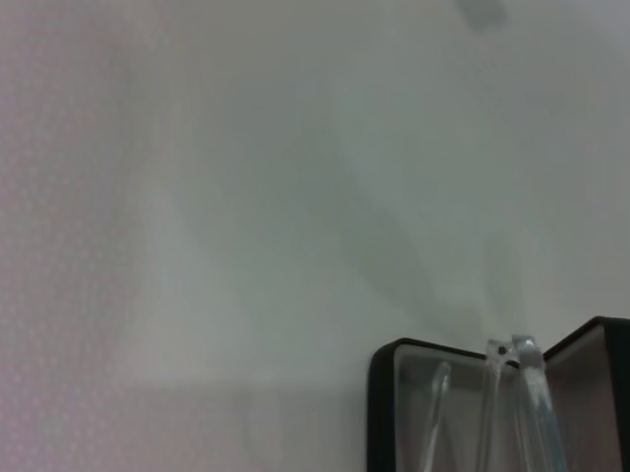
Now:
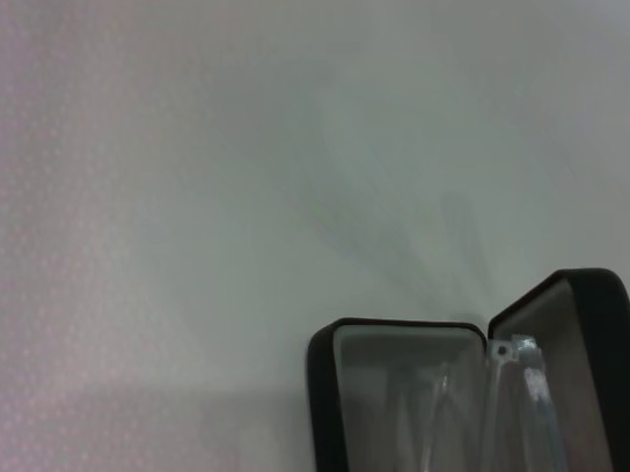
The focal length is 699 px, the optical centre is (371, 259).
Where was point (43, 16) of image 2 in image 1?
[121, 89]
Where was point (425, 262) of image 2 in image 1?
[455, 298]
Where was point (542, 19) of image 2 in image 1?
[564, 63]
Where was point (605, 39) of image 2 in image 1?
[624, 80]
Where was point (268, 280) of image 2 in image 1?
[315, 319]
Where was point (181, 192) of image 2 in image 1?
[239, 242]
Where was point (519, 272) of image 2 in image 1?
[541, 305]
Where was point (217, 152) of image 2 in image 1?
[270, 204]
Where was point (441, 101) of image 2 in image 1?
[470, 147]
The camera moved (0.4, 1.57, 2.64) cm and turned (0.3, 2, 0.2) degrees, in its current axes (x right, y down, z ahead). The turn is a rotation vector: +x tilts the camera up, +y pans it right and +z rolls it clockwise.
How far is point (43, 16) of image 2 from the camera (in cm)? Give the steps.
Same point in image 1: (121, 89)
Lens distortion: small
With the camera's turn undone = (121, 89) rotated by (-0.3, -2, -0.2) degrees = (93, 92)
Parallax in y = 92 - 16 = 76 px
Pixels from centre = 92 - 259 = -167 px
Depth = (focal length * move down - pixels from centre * move ahead) / parallax = (699 * 1.57 - (-167) * 2.64) / 76 = (1097.43 - (-440.88)) / 76 = 1538.31 / 76 = 20.2 cm
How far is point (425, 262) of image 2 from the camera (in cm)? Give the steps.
Same point in image 1: (455, 298)
Lens distortion: small
With the camera's turn undone = (455, 298) rotated by (-0.3, -2, -0.2) degrees = (431, 301)
Parallax in y = 301 - 262 = 39 px
Pixels from centre = 301 - 259 = 42 px
Depth = (focal length * move down - pixels from centre * move ahead) / parallax = (699 * 1.57 - 42 * 2.64) / 39 = (1097.43 - 110.88) / 39 = 986.55 / 39 = 25.3 cm
